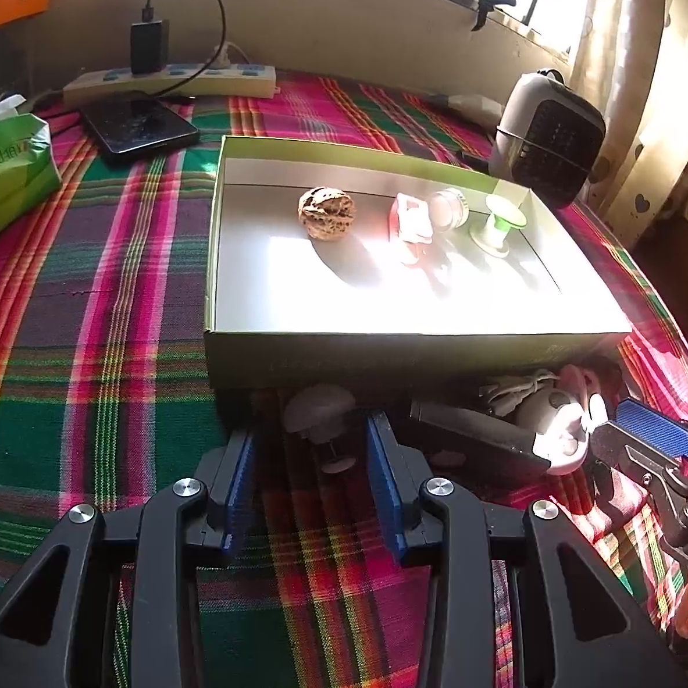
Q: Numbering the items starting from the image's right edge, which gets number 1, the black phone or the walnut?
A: The walnut.
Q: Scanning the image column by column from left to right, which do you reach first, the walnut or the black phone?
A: The black phone.
